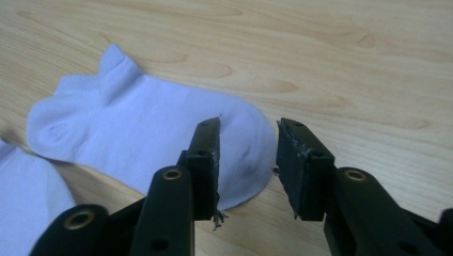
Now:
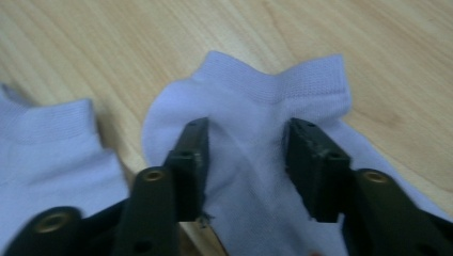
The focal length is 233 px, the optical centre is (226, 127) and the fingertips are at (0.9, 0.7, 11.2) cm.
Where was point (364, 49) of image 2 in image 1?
[162, 30]
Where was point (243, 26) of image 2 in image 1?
[89, 50]
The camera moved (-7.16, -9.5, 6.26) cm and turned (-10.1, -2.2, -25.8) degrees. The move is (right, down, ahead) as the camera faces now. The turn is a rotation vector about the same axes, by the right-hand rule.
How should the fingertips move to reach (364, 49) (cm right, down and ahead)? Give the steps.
Match in image 1: (162, 30)
Lens distortion: small
Corrected for the turn = (162, 30) rotated by (10.1, 2.2, 25.8) degrees = (228, -39)
Disparity in x = 228 - 364 = -136 px
Pixels from centre = 228 - 226 = 2 px
Depth = (focal length · move right - pixels from centre · move ahead) / disparity = (233 · (-7.16) - 2 · 6.26) / (-136) = (-1668.28 - 12.52) / (-136) = -1680.8 / (-136) = 12.4 cm
Right of the camera ≈ 7.5 cm
Down from the camera ≈ -4.2 cm
Offset = (right, down, depth) - fingertips = (7.5, -4.2, 12.4) - (0.9, 0.7, 11.2) = (6.6, -4.9, 1.2) cm
If I closed now, would that point be between the fingertips? no
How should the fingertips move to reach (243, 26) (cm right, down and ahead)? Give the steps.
Match in image 1: (89, 50)
Lens distortion: small
Corrected for the turn = (89, 50) rotated by (10.1, 2.2, 25.8) degrees = (147, -52)
Disparity in x = 147 - 243 = -96 px
Pixels from centre = 147 - 226 = -79 px
Depth = (focal length · move right - pixels from centre · move ahead) / disparity = (233 · (-7.16) - (-79) · 6.26) / (-96) = (-1668.28 - (-494.54)) / (-96) = -1173.74 / (-96) = 12.2 cm
Right of the camera = (x - centre x) · depth / focal length = (243 - 226) · 12.2 / 233 = 0.9 cm
Down from the camera = (y - centre y) · depth / focal length = (26 - 127) · 12.2 / 233 = -5.3 cm
Offset = (right, down, depth) - fingertips = (0.9, -5.3, 12.2) - (0.9, 0.7, 11.2) = (0.0, -6.0, 1.0) cm
If I closed now, would that point be between the fingertips? no
